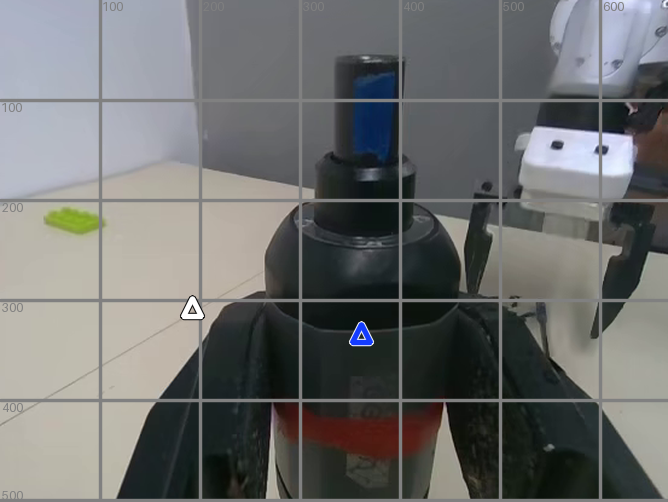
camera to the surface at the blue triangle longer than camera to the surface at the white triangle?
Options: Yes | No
No
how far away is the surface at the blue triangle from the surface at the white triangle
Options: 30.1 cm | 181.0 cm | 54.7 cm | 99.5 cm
30.1 cm
